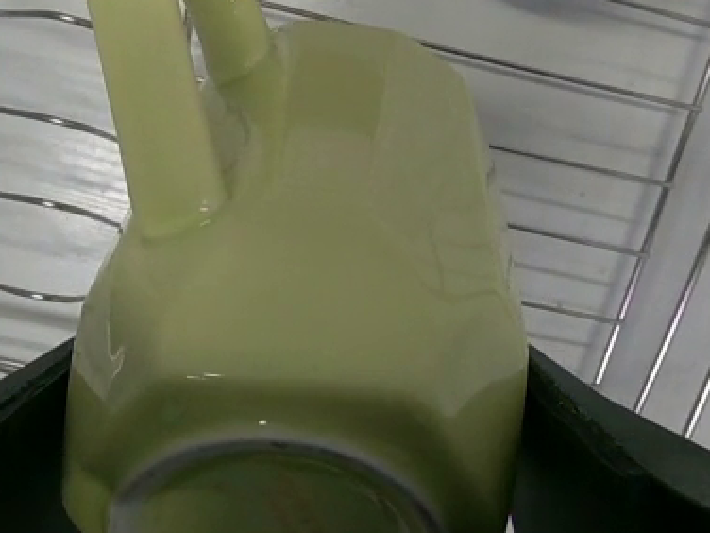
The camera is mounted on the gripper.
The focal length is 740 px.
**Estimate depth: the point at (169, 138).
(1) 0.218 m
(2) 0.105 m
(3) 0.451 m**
2

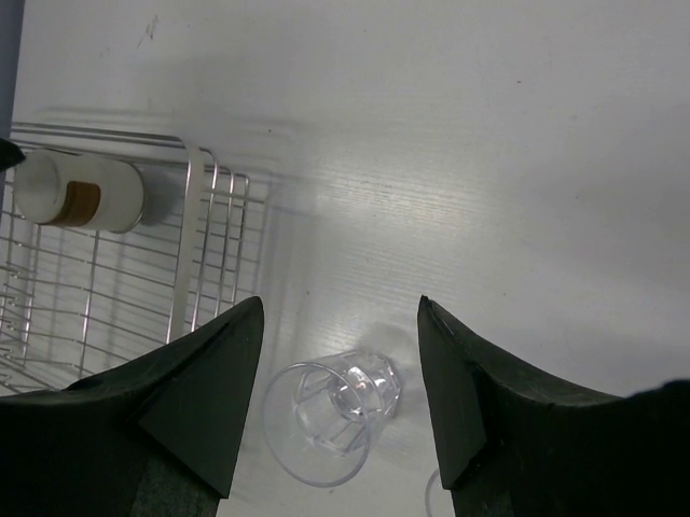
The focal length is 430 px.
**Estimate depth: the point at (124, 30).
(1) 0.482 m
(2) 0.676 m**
1

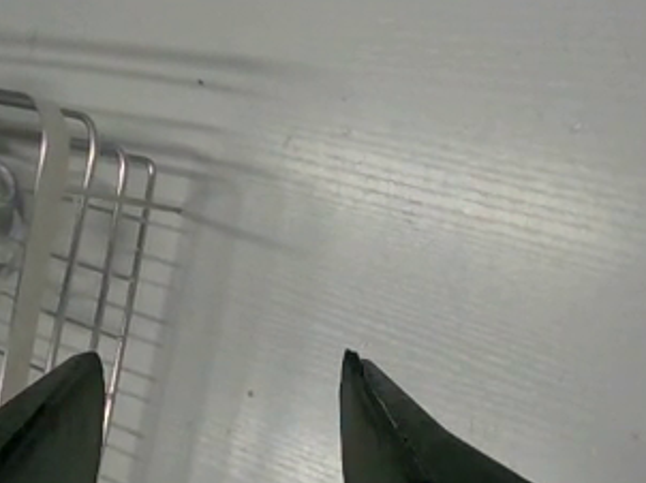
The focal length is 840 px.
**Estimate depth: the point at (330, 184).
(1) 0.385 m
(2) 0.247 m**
1

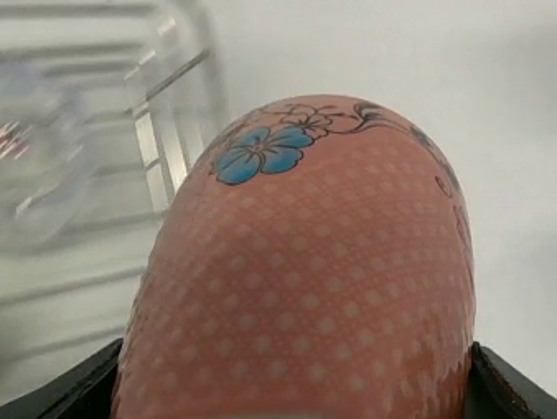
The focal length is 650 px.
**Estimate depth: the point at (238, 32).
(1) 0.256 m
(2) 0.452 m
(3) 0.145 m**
2

